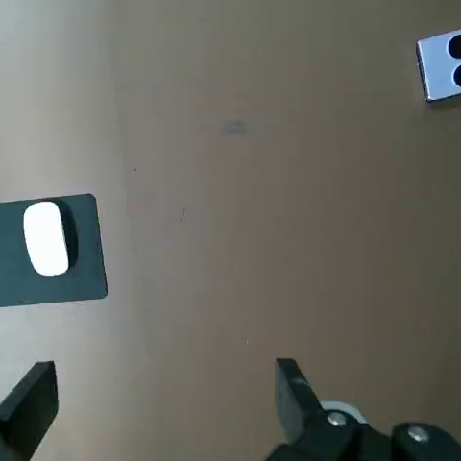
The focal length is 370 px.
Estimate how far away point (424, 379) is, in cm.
57.4
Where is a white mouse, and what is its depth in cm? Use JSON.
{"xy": [44, 230], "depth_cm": 56.4}
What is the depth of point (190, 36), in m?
0.543
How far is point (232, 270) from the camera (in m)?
0.571
